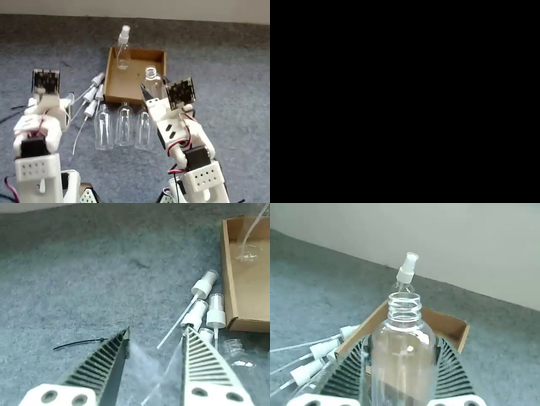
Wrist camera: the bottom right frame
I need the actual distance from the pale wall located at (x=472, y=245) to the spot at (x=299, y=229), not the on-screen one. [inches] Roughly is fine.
20 inches
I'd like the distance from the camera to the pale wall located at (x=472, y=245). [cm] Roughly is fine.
40 centimeters
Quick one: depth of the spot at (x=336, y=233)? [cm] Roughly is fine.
52 centimeters
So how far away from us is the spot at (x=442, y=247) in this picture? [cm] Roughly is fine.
43 centimeters
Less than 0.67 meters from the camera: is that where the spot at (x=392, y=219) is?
yes
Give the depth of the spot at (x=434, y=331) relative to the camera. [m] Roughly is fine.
0.35 meters
